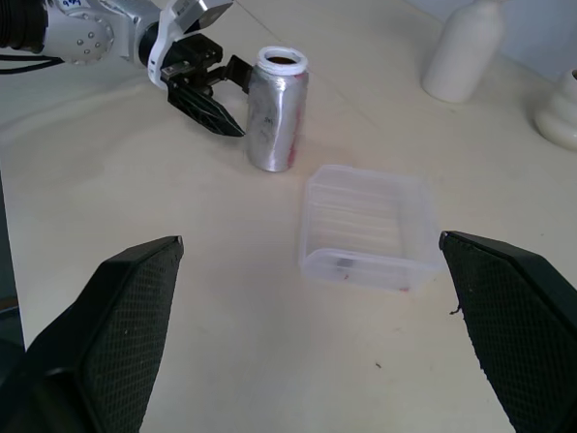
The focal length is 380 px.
How far does pixel (136, 261) lie from the point of view of this shot? In cm, please. No need to be exact. Digits only. -> 8
Measure pixel (401, 287) to pixel (446, 51), straight line. In cm, please. No need to be exact. Digits only. -> 37
What's the range from the camera to pixel (446, 51)? In cm, please. No need to be exact. Digits only. -> 52
Which object has the greater depth, pixel (298, 249) or pixel (482, 276)? -> pixel (298, 249)
Could you estimate how far pixel (401, 287) is from the camera? In cm, please. No need to be exact. Digits only. -> 32
How much distance lies between pixel (136, 261) and pixel (298, 249), point to point? In cm, please. No need to be exact. Digits only. -> 26
